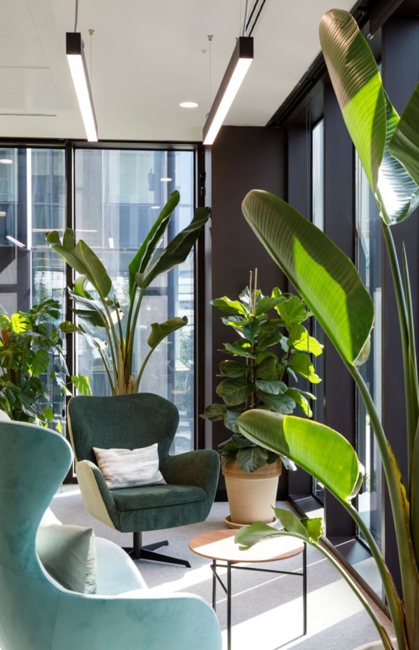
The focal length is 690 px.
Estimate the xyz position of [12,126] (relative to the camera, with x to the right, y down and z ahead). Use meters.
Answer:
(-1.63, -1.64, 5.74)

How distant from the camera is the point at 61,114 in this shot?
17.4 ft

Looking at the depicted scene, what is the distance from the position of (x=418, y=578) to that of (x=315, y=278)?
25.4 inches

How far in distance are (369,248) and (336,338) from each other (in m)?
2.76

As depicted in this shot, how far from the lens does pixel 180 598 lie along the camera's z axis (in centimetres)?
191

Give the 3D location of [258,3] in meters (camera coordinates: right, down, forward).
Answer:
(0.25, -1.62, 3.50)

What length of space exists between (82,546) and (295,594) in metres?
2.05

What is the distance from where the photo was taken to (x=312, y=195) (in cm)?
544

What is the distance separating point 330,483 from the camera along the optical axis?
4.75 ft

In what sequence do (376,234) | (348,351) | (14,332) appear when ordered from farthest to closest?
(14,332) > (376,234) > (348,351)

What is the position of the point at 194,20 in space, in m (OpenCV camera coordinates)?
(-0.08, -1.66, 3.78)

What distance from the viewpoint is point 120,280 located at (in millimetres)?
6262

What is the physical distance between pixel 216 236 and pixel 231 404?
1.67 meters

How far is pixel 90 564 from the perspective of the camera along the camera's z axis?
1959mm

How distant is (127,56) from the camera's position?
427 cm

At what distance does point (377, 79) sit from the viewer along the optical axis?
1337 millimetres

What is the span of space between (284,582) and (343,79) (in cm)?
310

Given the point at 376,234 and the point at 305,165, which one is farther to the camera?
the point at 305,165

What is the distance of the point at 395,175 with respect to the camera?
1524 millimetres

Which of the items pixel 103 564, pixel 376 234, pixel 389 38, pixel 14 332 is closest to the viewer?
pixel 103 564

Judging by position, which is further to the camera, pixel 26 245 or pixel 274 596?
pixel 26 245

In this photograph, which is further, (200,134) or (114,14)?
(200,134)

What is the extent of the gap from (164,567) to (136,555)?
19 cm
